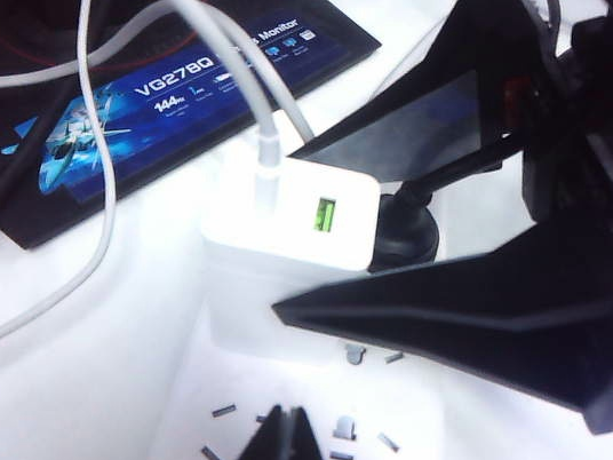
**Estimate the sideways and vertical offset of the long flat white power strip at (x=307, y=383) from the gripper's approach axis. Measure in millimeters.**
4 mm left; 78 mm down

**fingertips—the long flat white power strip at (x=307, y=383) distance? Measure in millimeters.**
108 mm

